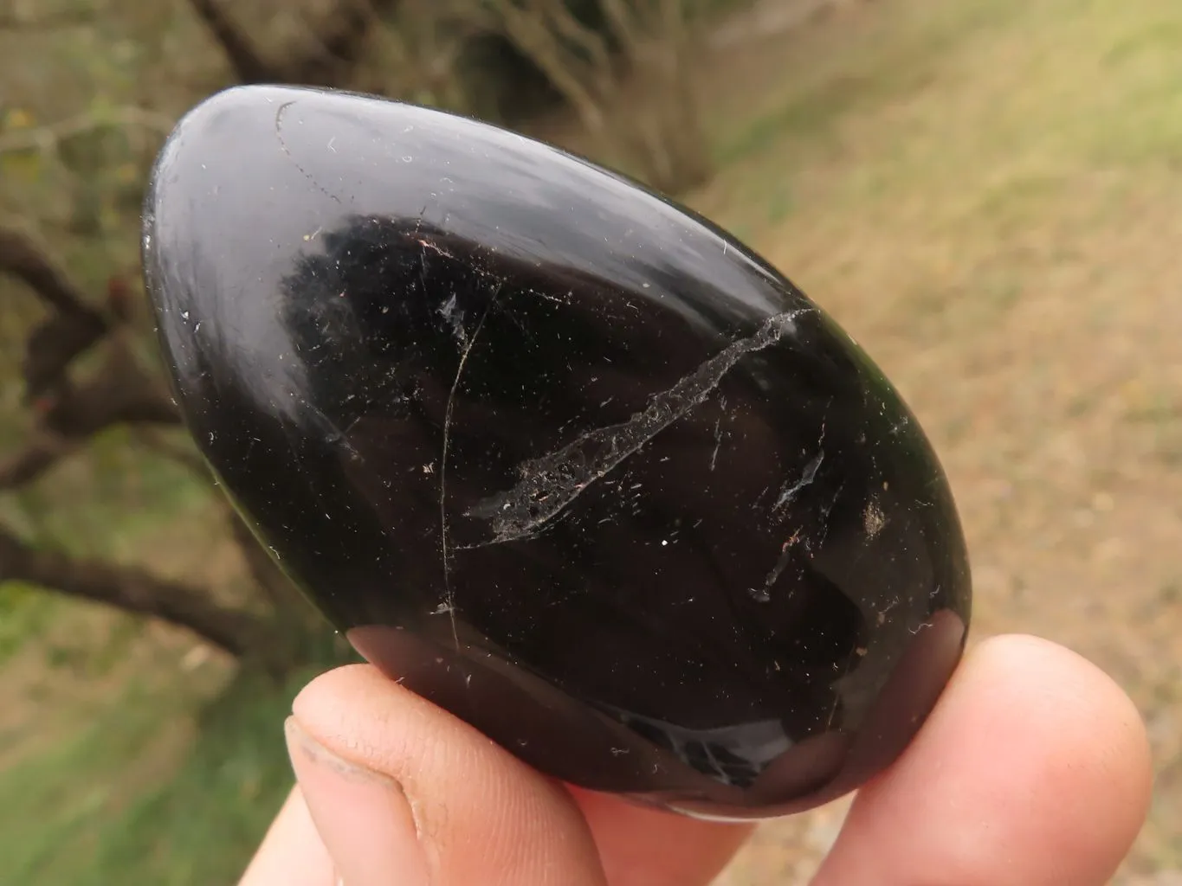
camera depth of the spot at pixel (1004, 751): 115 millimeters
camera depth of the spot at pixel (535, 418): 100 millimeters
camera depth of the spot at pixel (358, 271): 100 millimeters
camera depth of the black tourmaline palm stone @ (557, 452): 101 millimeters
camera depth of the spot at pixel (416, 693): 114 millimeters
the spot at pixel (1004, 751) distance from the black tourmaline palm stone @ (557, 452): 45 millimeters
